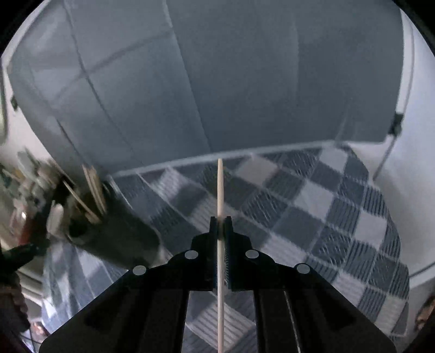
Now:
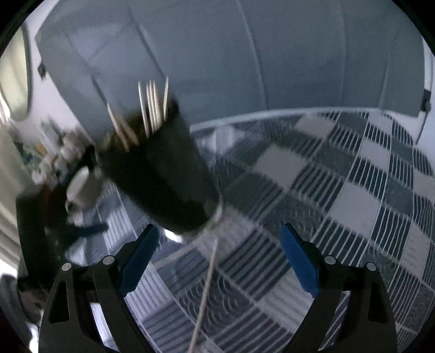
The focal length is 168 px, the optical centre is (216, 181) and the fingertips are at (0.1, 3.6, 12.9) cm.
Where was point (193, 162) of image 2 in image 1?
[136, 233]
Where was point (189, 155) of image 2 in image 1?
[133, 230]
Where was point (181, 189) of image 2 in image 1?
[127, 252]
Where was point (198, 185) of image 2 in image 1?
[137, 246]
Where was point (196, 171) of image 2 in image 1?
[138, 238]
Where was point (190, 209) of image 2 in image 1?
[135, 263]
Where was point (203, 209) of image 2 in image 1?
[145, 260]
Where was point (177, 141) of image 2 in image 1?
[122, 224]
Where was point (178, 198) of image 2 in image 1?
[124, 257]
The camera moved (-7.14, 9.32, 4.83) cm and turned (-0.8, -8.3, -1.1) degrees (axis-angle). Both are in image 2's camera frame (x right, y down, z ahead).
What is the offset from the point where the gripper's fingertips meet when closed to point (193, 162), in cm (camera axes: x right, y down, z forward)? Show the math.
Same point in image 1: (136, 233)
Lens distortion: too large to triangulate
Depth ≈ 17.7 cm
Right of the camera = (x - centre x) · depth / focal length = (193 - 216) · 17.7 / 168 = -2.4 cm
Down from the camera = (y - centre y) · depth / focal length = (162 - 181) · 17.7 / 168 = -2.0 cm
Offset = (right, down, depth) - fingertips = (-2.4, -2.0, 17.7) - (0.1, 3.6, 12.9) = (-2.5, -5.6, 4.8) cm
Is that point where the fingertips would close? no
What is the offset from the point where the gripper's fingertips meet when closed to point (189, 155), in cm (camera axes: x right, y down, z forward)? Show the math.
Same point in image 1: (133, 230)
Lens distortion: too large to triangulate
Depth ≈ 16.8 cm
Right of the camera = (x - centre x) · depth / focal length = (189 - 216) · 16.8 / 168 = -2.7 cm
Down from the camera = (y - centre y) · depth / focal length = (155 - 181) · 16.8 / 168 = -2.6 cm
Offset = (right, down, depth) - fingertips = (-2.7, -2.6, 16.8) - (0.1, 3.6, 12.9) = (-2.8, -6.2, 3.9) cm
Is that point where the fingertips would close? no
